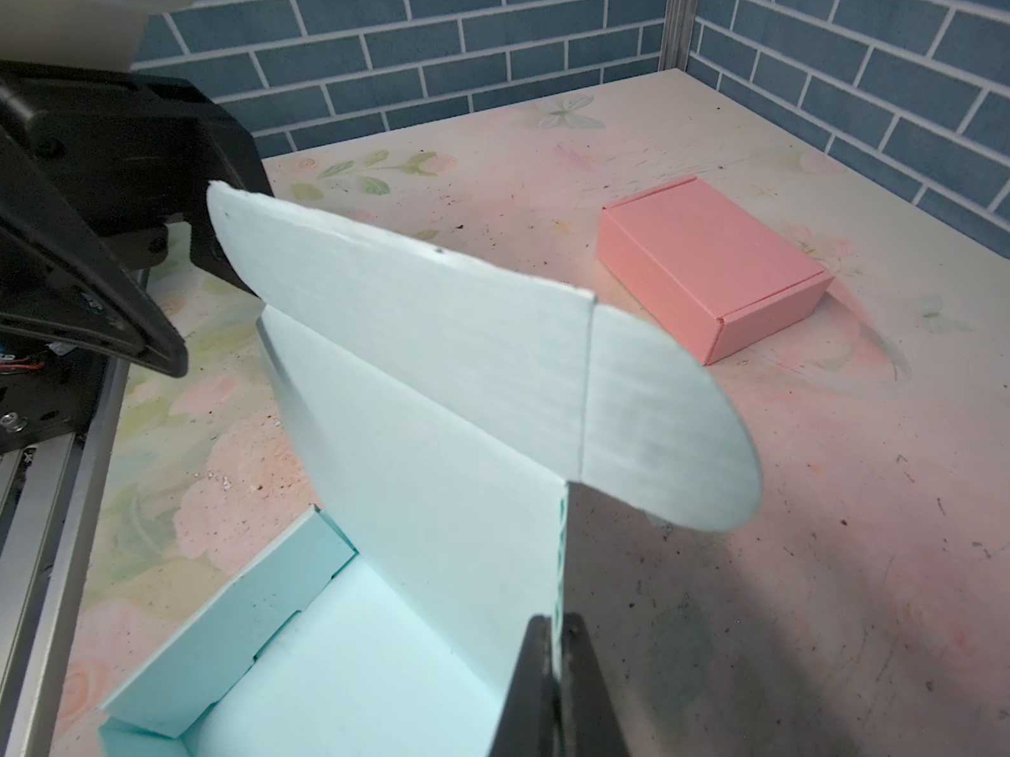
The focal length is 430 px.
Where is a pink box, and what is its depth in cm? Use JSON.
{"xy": [725, 282], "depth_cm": 30.8}
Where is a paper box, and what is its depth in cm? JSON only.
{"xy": [465, 388], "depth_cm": 10.0}
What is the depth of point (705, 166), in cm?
49.0
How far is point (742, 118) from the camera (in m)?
0.562
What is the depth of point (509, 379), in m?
0.088
